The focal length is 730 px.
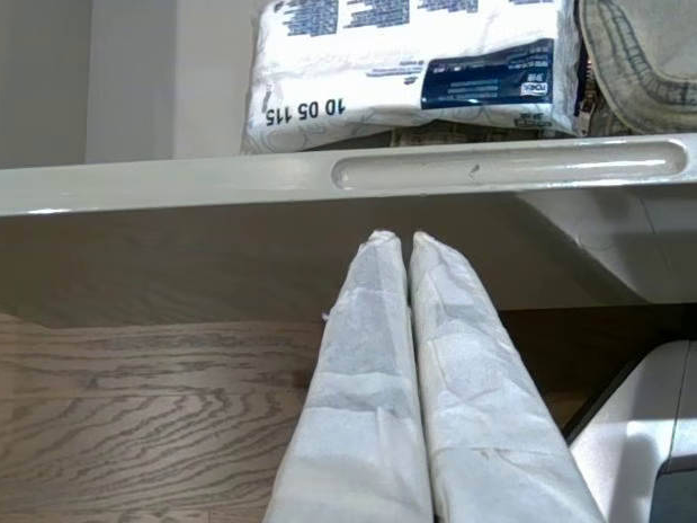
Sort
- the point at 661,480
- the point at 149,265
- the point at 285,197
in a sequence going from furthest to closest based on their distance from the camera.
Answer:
the point at 661,480, the point at 149,265, the point at 285,197

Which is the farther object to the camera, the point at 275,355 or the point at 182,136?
the point at 275,355

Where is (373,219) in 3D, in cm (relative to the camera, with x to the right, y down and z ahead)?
(0.9, -1.6, 28.1)

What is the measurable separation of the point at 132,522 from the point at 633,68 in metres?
0.711

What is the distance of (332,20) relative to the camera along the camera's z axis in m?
0.464

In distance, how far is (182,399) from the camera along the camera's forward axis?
85.7 cm

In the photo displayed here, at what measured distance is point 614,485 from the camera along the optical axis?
571mm

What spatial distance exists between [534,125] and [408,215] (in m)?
0.153

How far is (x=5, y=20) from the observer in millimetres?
394

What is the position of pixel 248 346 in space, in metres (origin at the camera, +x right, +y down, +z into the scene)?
(-0.120, 0.102, 0.869)

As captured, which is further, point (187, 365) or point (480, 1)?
point (187, 365)

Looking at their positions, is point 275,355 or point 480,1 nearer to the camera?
point 480,1

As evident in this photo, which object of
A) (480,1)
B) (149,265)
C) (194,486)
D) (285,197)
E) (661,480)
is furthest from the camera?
(194,486)

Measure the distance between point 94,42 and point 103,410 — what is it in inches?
19.08

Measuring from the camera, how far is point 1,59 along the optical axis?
389 mm

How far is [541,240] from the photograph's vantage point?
0.317m

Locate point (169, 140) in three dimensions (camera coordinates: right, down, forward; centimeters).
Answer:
(-12.2, -8.2, 50.1)

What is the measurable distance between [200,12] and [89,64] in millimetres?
86

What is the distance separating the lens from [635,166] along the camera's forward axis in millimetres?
257

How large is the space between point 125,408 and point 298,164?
2.225 ft

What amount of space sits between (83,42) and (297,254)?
11.06 inches

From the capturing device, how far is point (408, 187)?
0.850ft

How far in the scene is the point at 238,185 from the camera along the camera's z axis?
262 millimetres
